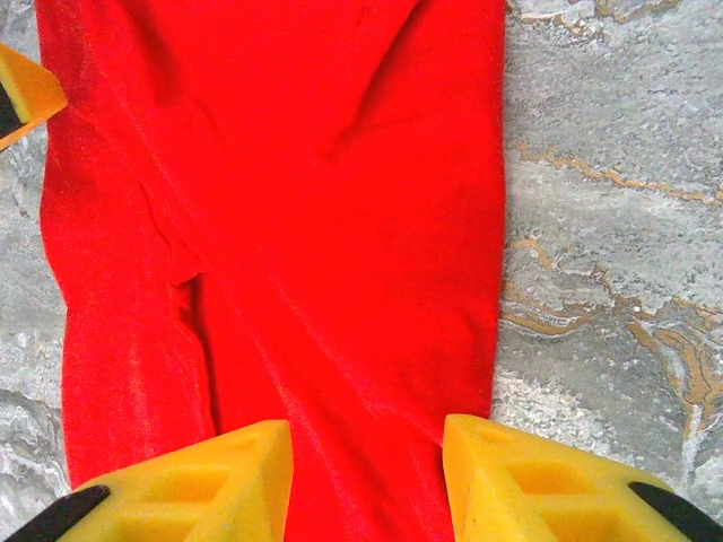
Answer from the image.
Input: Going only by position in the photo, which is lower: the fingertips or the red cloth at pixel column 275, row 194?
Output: the fingertips
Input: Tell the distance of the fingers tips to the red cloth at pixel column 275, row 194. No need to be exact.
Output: 4 in
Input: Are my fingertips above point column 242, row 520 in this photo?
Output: yes
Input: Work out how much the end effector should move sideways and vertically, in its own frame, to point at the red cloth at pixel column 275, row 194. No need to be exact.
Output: 1 in left, 1 in up
